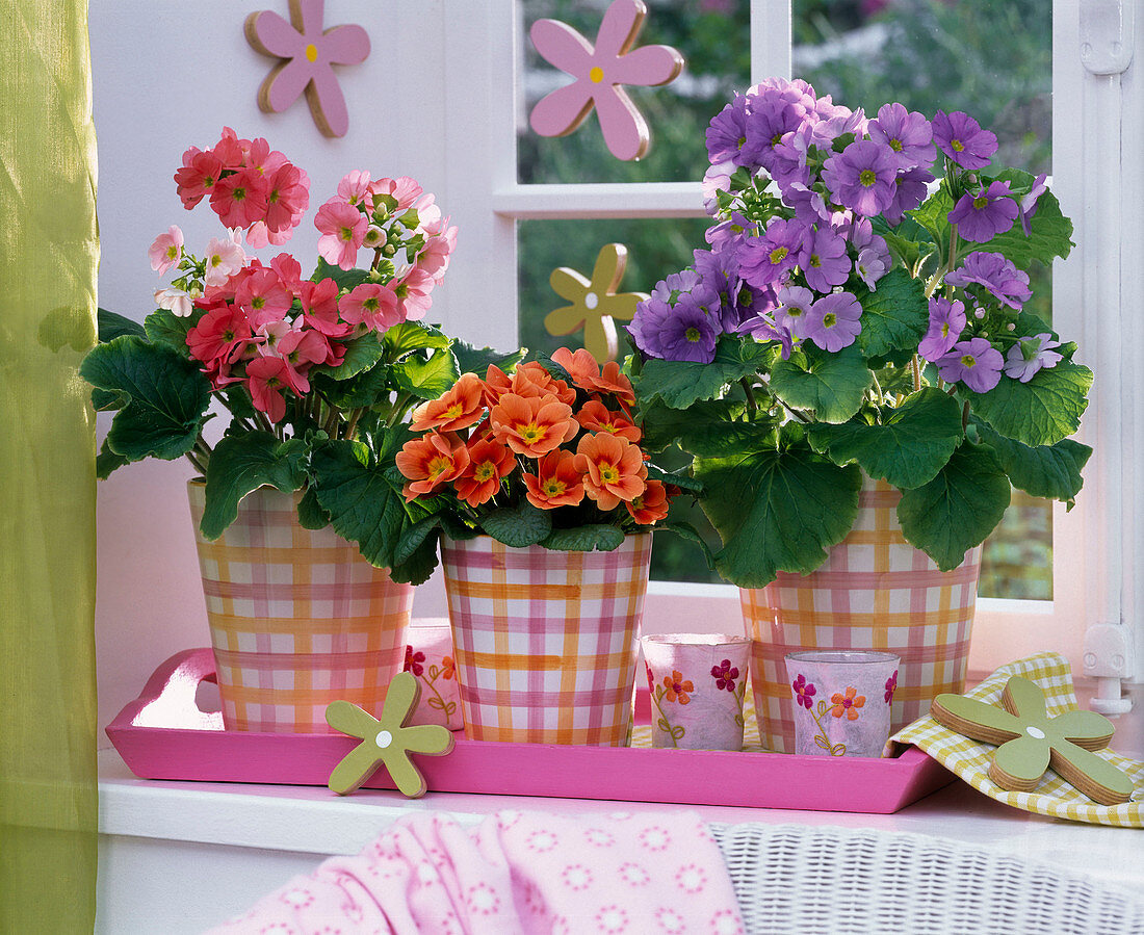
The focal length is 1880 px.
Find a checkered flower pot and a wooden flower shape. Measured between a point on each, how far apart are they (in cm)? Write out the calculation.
Checkered flower pot: pixel (865, 617), depth ~ 116.3 cm
Wooden flower shape: pixel (1038, 742), depth ~ 112.6 cm
Difference across the image ~ 12.1 cm
Depth difference = 116.3 - 112.6 = 3.7 cm
Total distance = sqrt(difference across the image**2 + depth difference**2) = sqrt(12.1**2 + 3.7**2) = 12.7 cm
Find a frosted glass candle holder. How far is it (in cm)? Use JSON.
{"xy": [842, 700], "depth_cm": 111.9}
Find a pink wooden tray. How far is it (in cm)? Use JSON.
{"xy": [502, 769], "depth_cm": 115.2}
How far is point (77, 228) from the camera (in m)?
1.132
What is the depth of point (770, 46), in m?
1.394
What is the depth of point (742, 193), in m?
1.188
